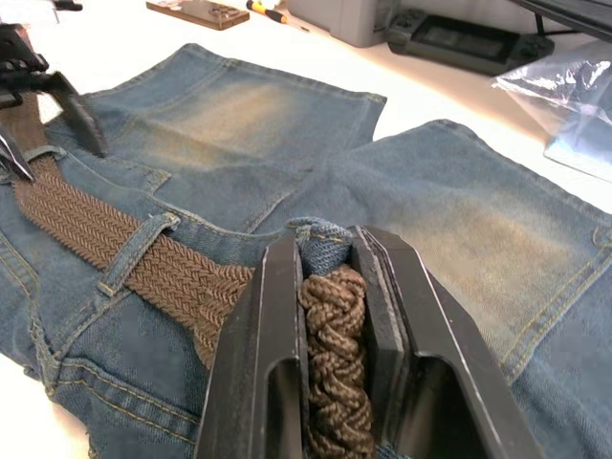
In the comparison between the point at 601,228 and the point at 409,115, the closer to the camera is the point at 601,228.
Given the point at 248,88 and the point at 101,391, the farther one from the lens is the point at 248,88.
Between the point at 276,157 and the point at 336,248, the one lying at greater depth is the point at 276,157.
